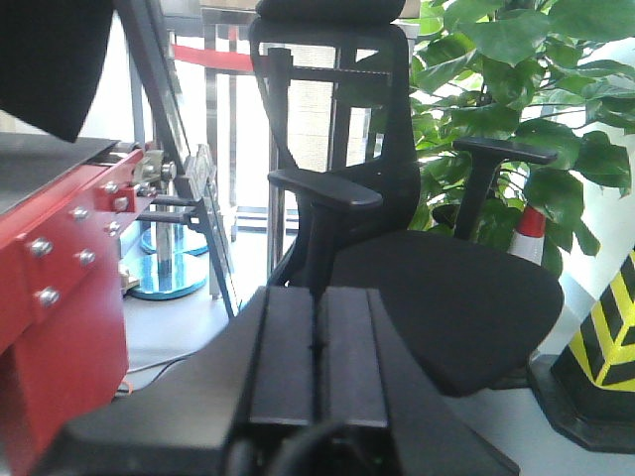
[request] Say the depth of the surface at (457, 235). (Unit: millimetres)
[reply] 1253 millimetres.
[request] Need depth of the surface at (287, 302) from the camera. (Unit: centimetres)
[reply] 10.6 centimetres.
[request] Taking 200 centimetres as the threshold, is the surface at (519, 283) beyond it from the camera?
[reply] No.
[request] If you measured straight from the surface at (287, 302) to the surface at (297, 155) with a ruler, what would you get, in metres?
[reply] 1.181 metres.
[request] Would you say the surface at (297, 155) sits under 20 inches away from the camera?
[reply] No.
